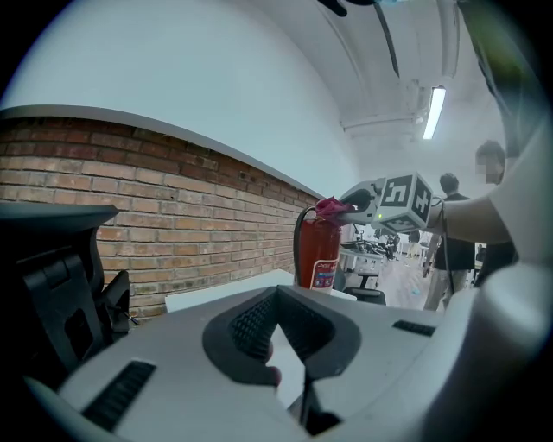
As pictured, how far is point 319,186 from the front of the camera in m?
1.126

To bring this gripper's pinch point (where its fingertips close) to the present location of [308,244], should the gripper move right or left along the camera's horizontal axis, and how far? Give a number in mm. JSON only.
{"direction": "right", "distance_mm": 84}

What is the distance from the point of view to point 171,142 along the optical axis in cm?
42.3

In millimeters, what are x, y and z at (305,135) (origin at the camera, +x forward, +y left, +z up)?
(910, -241, 693)

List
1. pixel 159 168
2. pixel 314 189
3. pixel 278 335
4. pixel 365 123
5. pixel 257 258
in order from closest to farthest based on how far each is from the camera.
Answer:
pixel 278 335 < pixel 159 168 < pixel 257 258 < pixel 314 189 < pixel 365 123

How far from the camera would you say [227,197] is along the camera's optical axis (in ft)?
2.179

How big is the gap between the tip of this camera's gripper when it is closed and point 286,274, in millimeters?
908

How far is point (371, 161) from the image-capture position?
8.600 ft

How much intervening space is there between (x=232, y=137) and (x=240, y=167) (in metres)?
0.219

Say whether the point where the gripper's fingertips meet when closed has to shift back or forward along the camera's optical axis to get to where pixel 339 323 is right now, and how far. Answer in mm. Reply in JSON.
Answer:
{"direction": "back", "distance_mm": 57}

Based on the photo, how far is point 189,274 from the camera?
0.535 meters

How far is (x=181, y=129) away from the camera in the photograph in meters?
0.352

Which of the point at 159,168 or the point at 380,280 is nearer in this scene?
the point at 159,168

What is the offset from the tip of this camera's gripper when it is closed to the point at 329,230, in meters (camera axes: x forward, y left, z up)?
(0.229, -0.140, 0.032)

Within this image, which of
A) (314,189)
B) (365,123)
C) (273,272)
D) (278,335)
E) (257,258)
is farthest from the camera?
(365,123)

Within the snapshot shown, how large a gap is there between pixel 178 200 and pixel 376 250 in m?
2.679

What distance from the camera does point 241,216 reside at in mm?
738

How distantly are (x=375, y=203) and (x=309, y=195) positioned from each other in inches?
44.49

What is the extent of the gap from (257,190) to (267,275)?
585 millimetres

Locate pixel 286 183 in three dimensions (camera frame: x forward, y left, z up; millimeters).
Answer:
(1011, -90, 309)

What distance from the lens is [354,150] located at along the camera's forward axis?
2.494 metres

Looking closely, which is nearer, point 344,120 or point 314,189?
point 314,189

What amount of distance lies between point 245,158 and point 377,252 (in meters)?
2.439

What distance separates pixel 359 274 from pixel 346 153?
191.2cm

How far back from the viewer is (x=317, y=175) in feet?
3.584

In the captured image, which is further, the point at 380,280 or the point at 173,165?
the point at 380,280

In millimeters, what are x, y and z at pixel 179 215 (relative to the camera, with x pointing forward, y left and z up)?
(494, 416, 29)
